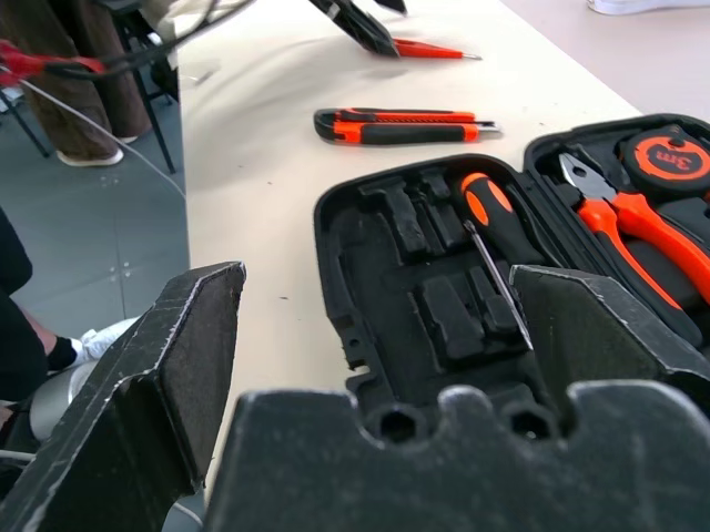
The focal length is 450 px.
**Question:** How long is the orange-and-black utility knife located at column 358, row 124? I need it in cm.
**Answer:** 14.9

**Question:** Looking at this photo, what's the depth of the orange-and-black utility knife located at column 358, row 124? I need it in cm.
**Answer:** 36.2

